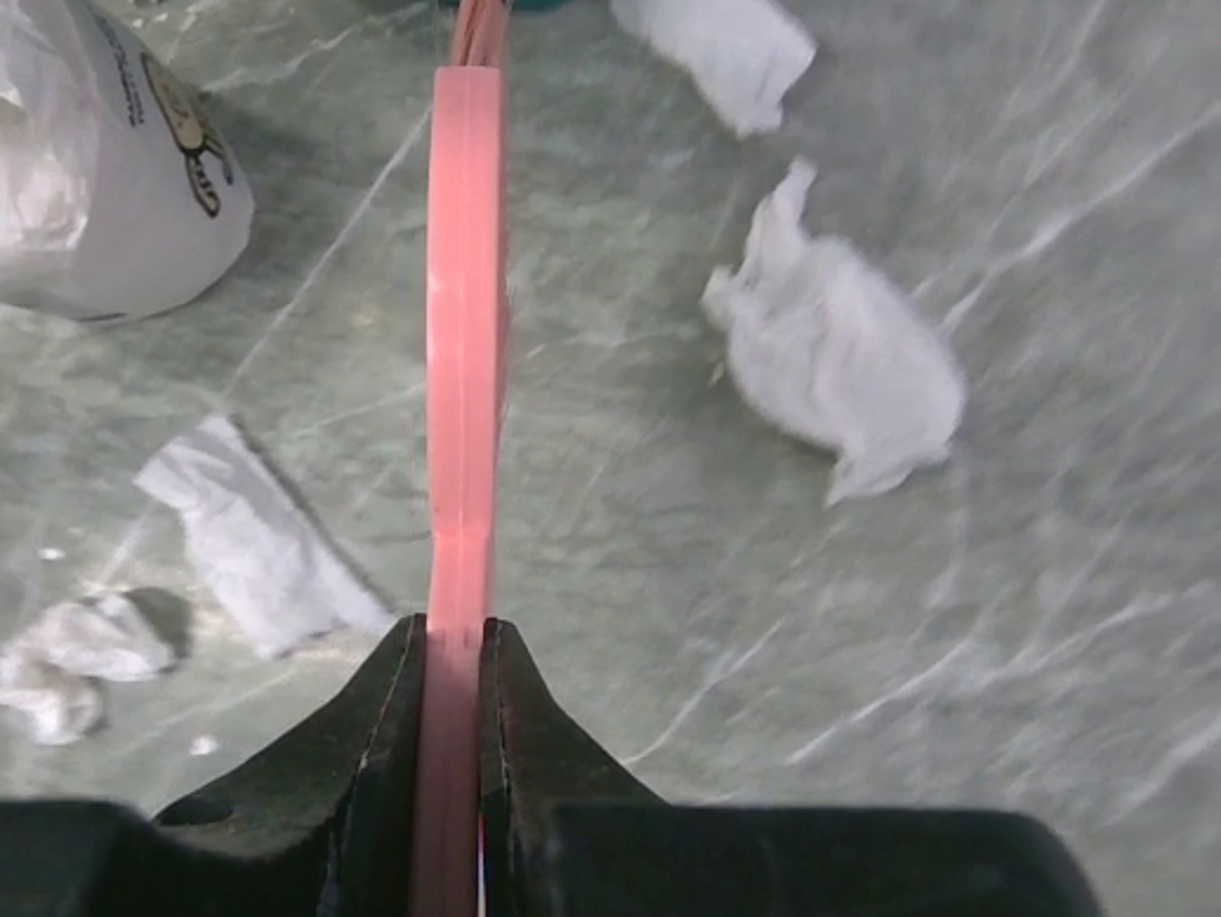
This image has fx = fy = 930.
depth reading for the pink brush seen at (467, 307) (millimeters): 126
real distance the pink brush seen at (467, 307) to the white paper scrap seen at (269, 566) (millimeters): 270
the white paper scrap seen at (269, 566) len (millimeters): 98
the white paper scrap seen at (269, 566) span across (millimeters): 48
